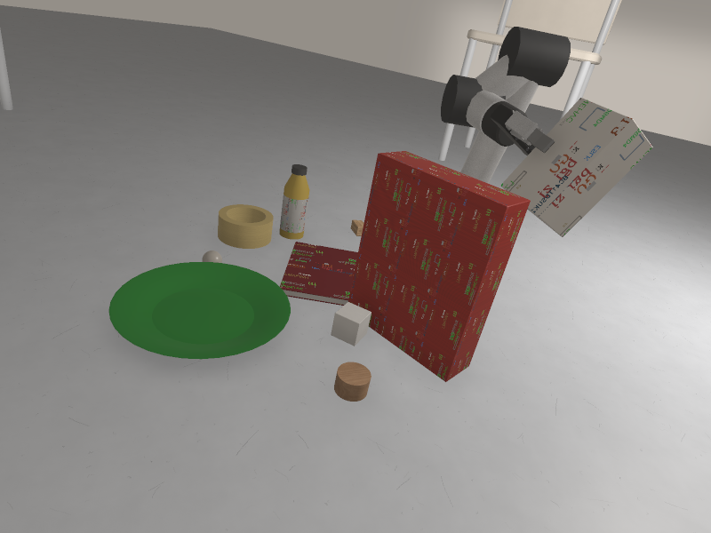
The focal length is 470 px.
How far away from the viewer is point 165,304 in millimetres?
688

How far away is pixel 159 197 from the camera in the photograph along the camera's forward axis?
3.387 ft

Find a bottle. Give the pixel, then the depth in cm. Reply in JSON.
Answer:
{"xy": [294, 203], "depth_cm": 92.8}

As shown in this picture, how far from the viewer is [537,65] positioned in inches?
28.94

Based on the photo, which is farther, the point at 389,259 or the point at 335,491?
the point at 389,259

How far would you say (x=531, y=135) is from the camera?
62.9 centimetres

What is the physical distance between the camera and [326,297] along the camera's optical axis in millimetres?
773

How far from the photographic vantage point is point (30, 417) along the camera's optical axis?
0.48 m

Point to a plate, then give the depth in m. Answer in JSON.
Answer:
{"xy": [199, 310], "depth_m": 0.689}

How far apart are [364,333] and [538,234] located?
74.9 cm

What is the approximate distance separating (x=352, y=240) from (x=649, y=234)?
3.293 feet

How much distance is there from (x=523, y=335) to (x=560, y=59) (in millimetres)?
449

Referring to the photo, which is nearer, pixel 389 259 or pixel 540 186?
pixel 540 186

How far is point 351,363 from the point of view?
608 millimetres

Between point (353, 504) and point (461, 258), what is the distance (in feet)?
1.01

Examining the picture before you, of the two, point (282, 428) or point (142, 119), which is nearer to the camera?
point (282, 428)

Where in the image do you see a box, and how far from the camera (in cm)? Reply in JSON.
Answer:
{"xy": [578, 164], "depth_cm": 58.8}

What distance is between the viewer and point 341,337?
2.264 ft

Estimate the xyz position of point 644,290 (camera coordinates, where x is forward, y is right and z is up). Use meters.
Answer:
(1.051, 0.652, -0.055)

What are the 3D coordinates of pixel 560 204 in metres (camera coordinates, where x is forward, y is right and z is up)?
(0.601, 0.264, 0.080)
